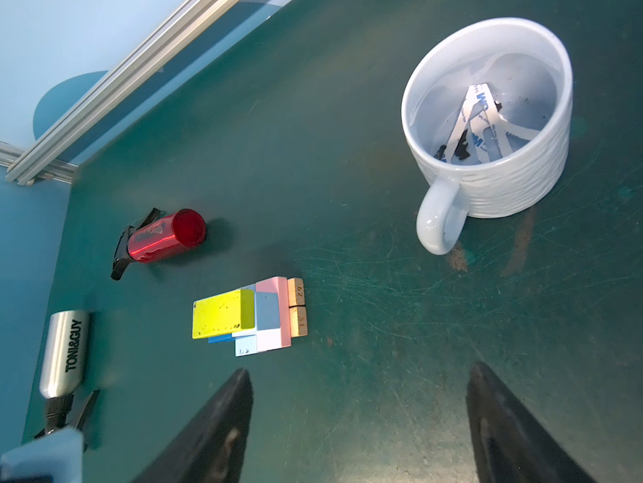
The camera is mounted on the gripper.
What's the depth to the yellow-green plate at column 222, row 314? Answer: 26.0 cm.
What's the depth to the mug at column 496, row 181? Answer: 15.8 cm.
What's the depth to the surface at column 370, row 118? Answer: 29.7 cm.
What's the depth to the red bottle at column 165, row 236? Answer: 38.8 cm.
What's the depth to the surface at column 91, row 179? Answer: 68.3 cm.
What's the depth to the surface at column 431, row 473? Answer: 21.9 cm.
